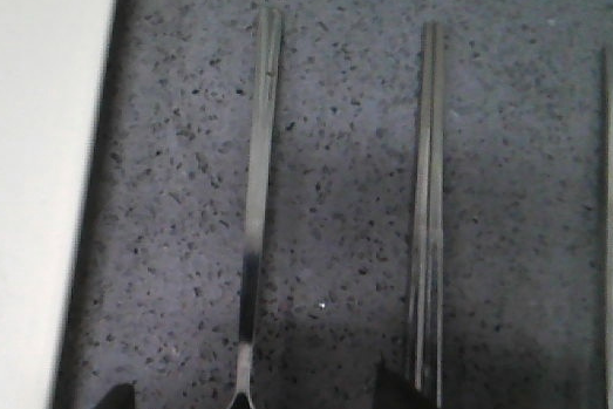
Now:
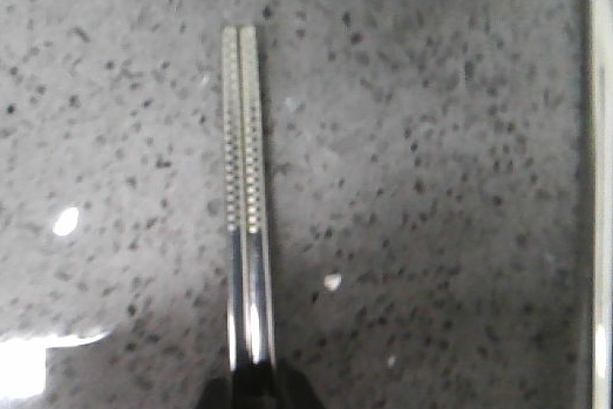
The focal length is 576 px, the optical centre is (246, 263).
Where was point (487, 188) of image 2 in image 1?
[544, 148]
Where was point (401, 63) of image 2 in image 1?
[500, 72]
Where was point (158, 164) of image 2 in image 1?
[353, 102]
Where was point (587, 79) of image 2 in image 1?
[603, 98]
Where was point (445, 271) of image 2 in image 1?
[516, 192]
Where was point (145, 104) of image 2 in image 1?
[351, 69]
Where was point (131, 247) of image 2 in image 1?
[327, 147]
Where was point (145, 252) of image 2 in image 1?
[335, 151]
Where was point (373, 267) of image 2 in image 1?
[473, 183]
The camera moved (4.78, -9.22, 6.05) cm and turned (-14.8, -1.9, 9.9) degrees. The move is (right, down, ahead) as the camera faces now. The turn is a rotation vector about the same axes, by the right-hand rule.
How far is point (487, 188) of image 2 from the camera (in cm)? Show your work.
Same point in image 1: (544, 148)
Lens distortion: small
With the camera's turn undone = (544, 148) rotated by (14.8, 1.9, -9.9) degrees = (561, -83)
Parallax in y = -83 - 188 = -271 px
Pixels from centre = -83 - 263 = -346 px
Depth = (focal length * move down - pixels from centre * move ahead) / parallax = (576 * (-9.22) - (-346) * 6.05) / (-271) = (-5310.72 - (-2093.3)) / (-271) = -3217.42 / (-271) = 11.9 cm
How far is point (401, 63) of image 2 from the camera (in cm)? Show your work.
Same point in image 1: (500, 72)
Lens distortion: small
With the camera's turn undone = (500, 72) rotated by (14.8, 1.9, -9.9) degrees = (505, -170)
Parallax in y = -170 - 63 = -233 px
Pixels from centre = -170 - 263 = -433 px
Depth = (focal length * move down - pixels from centre * move ahead) / parallax = (576 * (-9.22) - (-433) * 6.05) / (-233) = (-5310.72 - (-2619.65)) / (-233) = -2691.07 / (-233) = 11.5 cm
